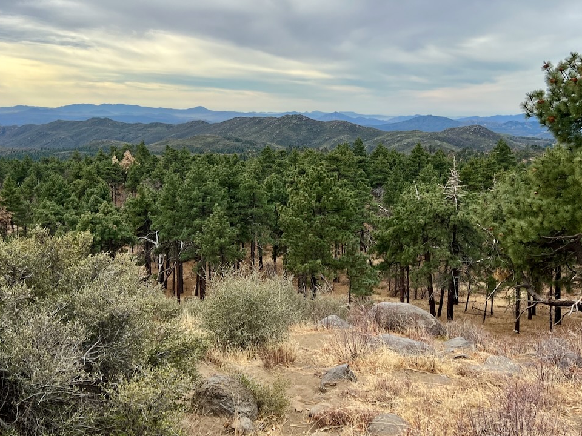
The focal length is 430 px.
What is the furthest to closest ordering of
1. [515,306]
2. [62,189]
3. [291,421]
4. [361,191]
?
[62,189] > [361,191] > [515,306] > [291,421]

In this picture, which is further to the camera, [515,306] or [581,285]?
[515,306]

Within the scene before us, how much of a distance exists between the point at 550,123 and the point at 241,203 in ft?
70.6

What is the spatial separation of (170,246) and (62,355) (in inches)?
1071

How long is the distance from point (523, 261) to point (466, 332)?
2.88m

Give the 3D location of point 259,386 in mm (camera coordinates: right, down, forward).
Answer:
(-407, 2177, 5546)

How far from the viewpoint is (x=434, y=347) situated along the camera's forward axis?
27.9 feet

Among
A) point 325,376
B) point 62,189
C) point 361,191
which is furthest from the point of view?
point 62,189

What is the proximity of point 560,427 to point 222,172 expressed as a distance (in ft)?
89.6

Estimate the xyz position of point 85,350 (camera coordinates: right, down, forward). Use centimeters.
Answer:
(-208, 134, 427)

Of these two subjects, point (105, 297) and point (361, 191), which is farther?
point (361, 191)

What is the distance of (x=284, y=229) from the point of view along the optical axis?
23381mm

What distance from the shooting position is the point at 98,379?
14.0 ft

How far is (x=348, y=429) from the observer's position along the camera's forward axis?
4695mm

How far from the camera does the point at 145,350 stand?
4577 millimetres

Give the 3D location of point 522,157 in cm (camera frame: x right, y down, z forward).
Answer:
(3710, -967, 7078)

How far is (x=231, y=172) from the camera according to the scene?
3036cm

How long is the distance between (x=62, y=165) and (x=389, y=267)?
60.1m

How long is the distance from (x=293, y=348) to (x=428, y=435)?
4356 millimetres

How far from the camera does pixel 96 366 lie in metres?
4.32

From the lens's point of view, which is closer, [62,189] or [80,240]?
[80,240]

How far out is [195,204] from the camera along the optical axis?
27046 mm

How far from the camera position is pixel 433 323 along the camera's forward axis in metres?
12.0
